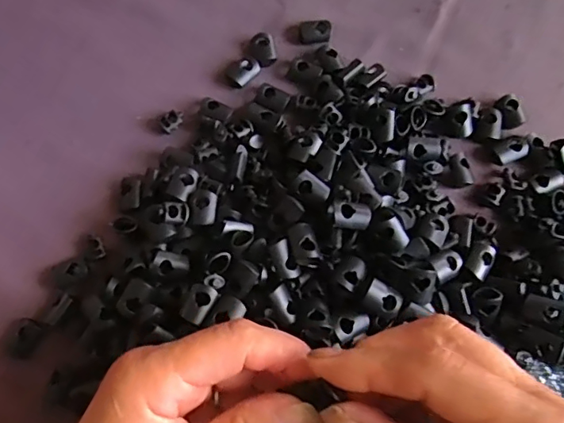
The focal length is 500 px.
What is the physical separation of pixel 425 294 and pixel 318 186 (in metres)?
0.076

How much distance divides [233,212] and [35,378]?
14.0 centimetres

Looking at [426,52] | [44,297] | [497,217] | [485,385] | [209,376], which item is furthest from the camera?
[426,52]

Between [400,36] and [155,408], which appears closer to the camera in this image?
[155,408]

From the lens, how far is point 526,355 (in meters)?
0.260

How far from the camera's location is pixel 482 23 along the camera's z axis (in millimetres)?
344

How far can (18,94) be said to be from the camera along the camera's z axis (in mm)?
307

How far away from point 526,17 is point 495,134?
0.308 feet

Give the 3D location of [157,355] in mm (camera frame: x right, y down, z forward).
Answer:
(-46, 54, 182)

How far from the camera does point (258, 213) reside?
0.878 ft

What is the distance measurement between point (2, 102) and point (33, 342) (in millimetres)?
153

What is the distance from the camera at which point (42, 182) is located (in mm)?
296

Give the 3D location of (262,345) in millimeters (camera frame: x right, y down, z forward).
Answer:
(-8, 51, 188)

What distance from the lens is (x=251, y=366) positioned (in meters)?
0.188

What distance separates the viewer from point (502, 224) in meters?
0.301

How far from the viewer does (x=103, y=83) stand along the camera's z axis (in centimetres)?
31.1

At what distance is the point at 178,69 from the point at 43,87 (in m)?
0.087

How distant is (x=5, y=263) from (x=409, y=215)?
235mm

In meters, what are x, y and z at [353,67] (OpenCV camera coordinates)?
(0.044, -0.090, 0.317)

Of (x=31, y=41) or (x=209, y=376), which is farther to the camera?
(x=31, y=41)

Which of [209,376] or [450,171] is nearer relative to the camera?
[209,376]

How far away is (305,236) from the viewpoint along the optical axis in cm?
25.5

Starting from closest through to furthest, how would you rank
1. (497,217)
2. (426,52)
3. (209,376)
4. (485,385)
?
(485,385) → (209,376) → (497,217) → (426,52)
